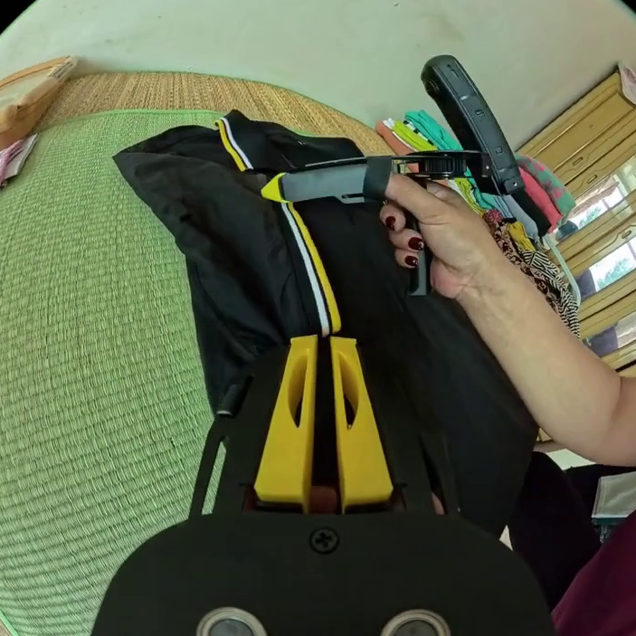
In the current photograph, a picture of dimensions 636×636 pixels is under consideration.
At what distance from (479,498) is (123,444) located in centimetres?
35.0

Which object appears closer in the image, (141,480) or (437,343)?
(141,480)

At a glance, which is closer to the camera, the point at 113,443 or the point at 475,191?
the point at 113,443

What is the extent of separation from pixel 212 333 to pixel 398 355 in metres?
0.176

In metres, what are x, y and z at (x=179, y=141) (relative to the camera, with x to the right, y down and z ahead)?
(-0.159, -0.209, 0.233)

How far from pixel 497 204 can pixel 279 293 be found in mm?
1211

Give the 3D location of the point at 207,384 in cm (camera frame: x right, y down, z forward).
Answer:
(-7.2, 4.2, 15.1)

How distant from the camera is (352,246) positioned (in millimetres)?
285

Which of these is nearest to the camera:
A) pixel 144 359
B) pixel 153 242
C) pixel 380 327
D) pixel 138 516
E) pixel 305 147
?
pixel 138 516

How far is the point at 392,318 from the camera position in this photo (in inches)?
10.50

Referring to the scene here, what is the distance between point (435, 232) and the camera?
174mm

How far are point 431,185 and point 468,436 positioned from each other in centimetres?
26.9

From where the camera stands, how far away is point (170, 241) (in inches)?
7.36

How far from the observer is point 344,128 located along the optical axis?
557mm

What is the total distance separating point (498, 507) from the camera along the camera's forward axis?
0.218m

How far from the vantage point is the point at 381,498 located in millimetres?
55

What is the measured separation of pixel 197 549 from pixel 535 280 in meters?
0.817

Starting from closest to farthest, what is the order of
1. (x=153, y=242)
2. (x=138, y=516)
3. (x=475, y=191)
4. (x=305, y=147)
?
1. (x=138, y=516)
2. (x=153, y=242)
3. (x=305, y=147)
4. (x=475, y=191)

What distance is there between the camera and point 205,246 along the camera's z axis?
0.593ft

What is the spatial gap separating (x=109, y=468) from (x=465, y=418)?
34.1 centimetres

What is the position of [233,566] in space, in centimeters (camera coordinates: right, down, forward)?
(-1.9, 5.1, 3.5)

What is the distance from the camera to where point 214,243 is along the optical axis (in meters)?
0.186

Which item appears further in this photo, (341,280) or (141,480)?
(341,280)
